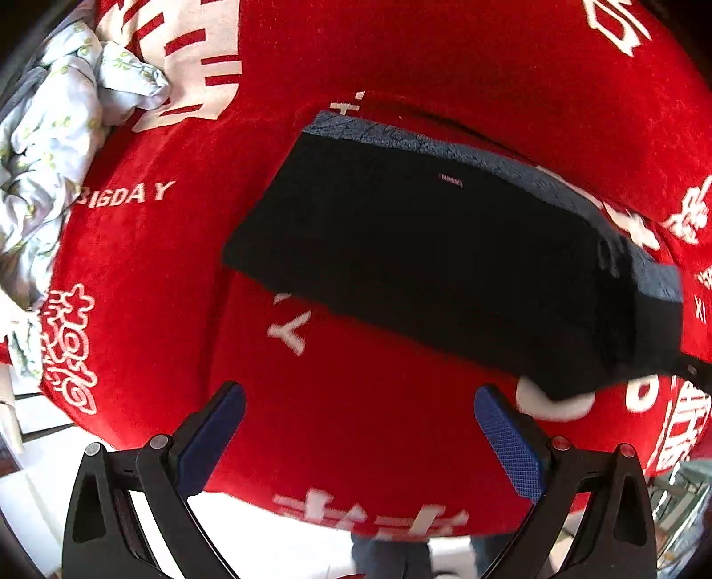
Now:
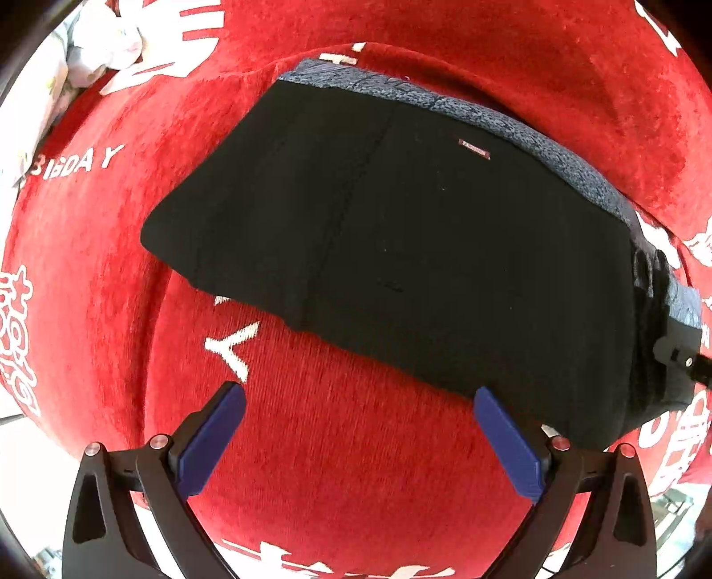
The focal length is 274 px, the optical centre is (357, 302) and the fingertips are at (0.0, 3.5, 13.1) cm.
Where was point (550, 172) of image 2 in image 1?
[513, 186]
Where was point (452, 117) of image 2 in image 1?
[434, 156]
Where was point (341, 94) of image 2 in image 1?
[353, 144]
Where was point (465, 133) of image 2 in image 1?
[445, 167]
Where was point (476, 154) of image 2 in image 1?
[452, 183]
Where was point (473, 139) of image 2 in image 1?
[451, 171]
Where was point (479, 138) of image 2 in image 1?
[456, 169]
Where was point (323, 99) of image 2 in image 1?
[338, 143]
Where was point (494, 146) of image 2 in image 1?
[467, 174]
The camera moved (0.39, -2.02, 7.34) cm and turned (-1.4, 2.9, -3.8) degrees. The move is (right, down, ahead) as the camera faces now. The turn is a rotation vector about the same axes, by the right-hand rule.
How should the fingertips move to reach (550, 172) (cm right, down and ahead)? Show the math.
Same point in image 1: (513, 186)
Lens distortion: too large to triangulate
Estimated depth ≈ 13.9 cm
Right of the camera ≈ 13.5 cm
Down from the camera ≈ -9.1 cm
Offset = (right, down, depth) - fingertips = (13.5, -9.1, 13.9) - (0.0, 3.5, 13.1) = (13.5, -12.6, 0.8) cm
Between the fingers? no
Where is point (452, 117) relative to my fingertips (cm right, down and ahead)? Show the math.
Same point in image 1: (434, 156)
Lens distortion: too large to triangulate
Estimated depth ≈ 14.1 cm
Right of the camera ≈ 6.2 cm
Down from the camera ≈ -12.0 cm
Offset = (right, down, depth) - fingertips = (6.2, -12.0, 14.1) - (0.0, 3.5, 13.1) = (6.2, -15.5, 1.0) cm
Between the fingers? no
